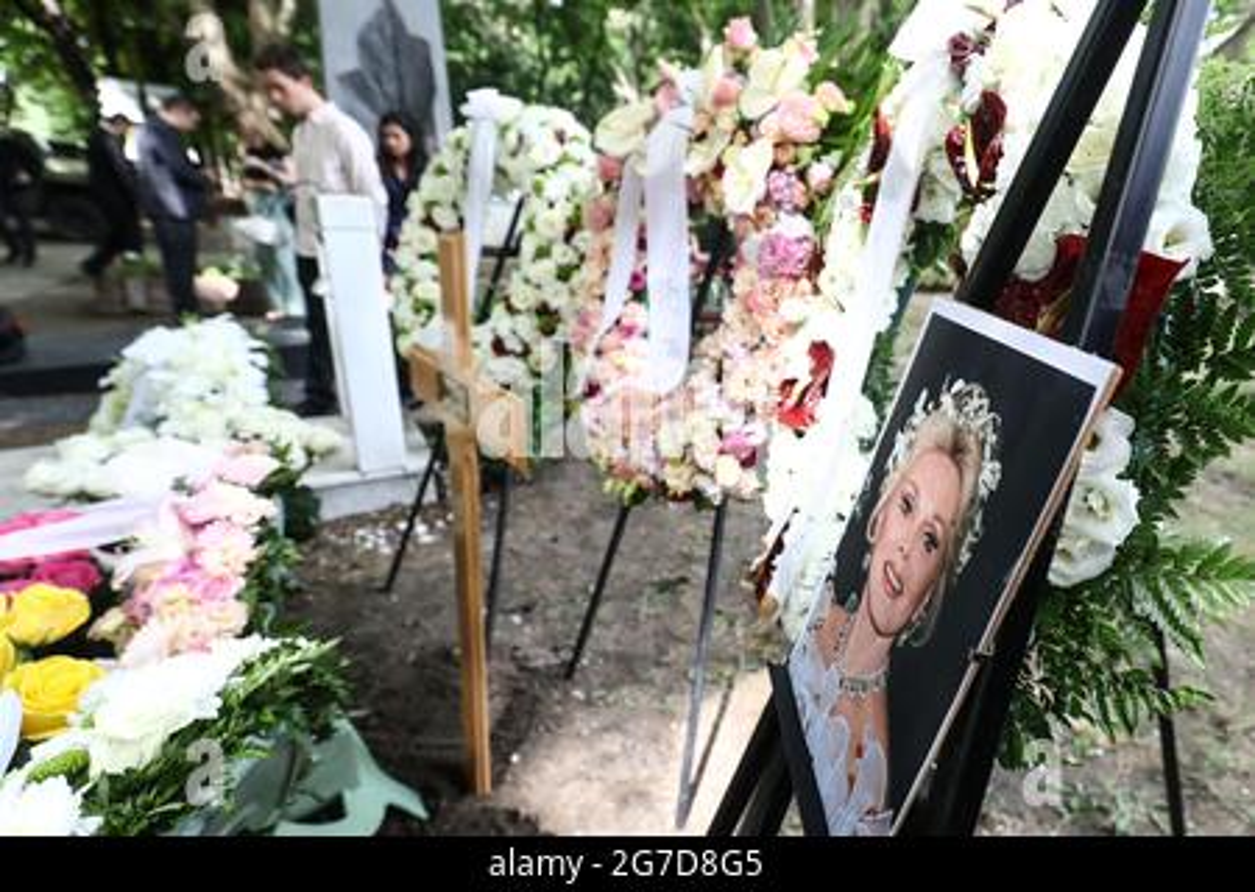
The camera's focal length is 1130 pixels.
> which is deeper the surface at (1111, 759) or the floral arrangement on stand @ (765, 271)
It would be the surface at (1111, 759).
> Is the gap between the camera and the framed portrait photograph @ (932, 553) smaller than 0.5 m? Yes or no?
No.
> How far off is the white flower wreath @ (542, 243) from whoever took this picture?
That's 270 cm.
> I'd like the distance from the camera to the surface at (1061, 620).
The surface at (1061, 620) sits about 113 cm away.
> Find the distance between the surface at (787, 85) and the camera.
About 194 cm from the camera.
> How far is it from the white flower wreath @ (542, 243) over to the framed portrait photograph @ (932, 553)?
roughly 183 cm
